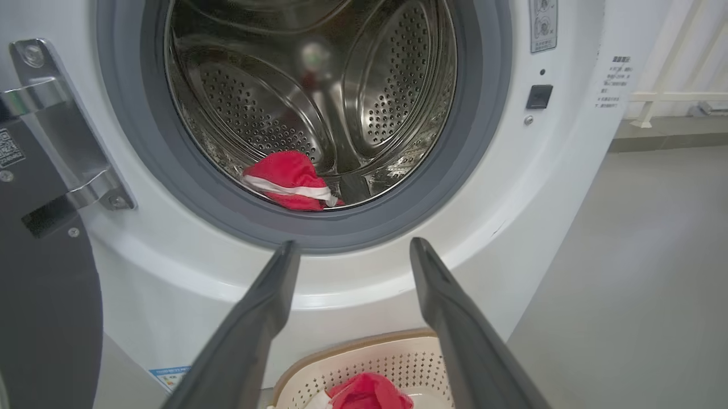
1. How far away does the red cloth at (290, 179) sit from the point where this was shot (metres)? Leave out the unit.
0.360
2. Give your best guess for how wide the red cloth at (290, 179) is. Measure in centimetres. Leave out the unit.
7.3
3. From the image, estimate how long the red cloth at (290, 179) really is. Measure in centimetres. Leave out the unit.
11.3
